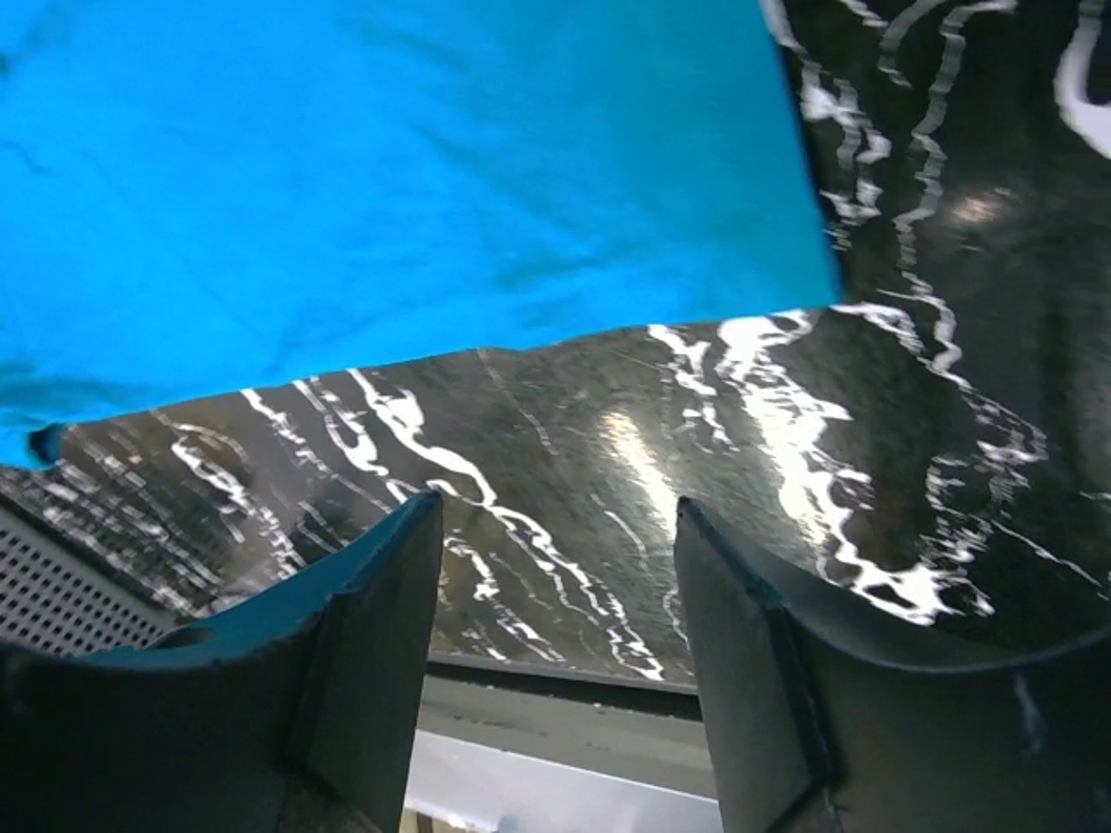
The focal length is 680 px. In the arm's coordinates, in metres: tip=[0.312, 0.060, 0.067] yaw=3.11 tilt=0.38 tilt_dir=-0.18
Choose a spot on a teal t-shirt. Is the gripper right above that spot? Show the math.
Teal t-shirt: at (271, 191)
Spot straight below the gripper: (636, 346)
Error right in the image ≈ -0.109 m
Error up in the image ≈ 0.028 m
Image right, in the arm's axes = (cos(yaw), sin(yaw)) = (cos(3.11), sin(3.11)) = (-1.000, 0.032)
Image up, in the arm's axes = (-sin(yaw), cos(yaw)) = (-0.032, -1.000)
Move = error right · image right + error up · image up = -0.109 · (-1.000, 0.032) + 0.028 · (-0.032, -1.000) = (0.108, -0.031) m
Target = tip + move = (0.312, 0.060) + (0.108, -0.031) = (0.420, 0.029) m
Distance to move = √(0.108² + (-0.031)²) = 0.112 m
Lined up (within 0.02 m)? 0.112 ≥ 0.02, so no
